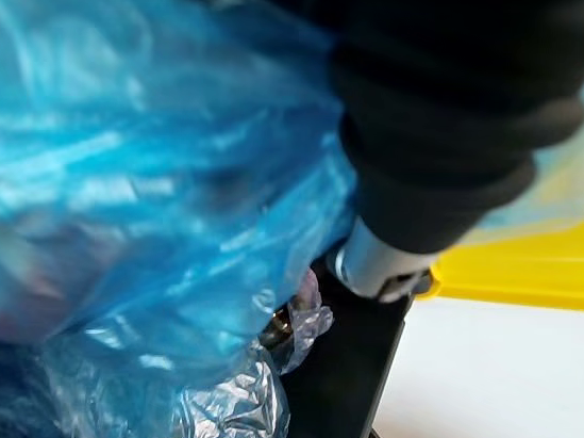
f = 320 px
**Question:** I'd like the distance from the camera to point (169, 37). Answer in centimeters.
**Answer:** Approximately 6.8 cm

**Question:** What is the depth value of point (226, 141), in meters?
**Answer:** Approximately 0.082 m

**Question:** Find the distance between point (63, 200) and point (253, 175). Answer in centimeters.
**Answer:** Approximately 4.9 cm

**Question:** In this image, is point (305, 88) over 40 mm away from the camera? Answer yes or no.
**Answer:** Yes

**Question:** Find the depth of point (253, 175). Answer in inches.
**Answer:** Approximately 3.5 in

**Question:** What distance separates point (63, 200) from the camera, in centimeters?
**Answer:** Approximately 8.6 cm

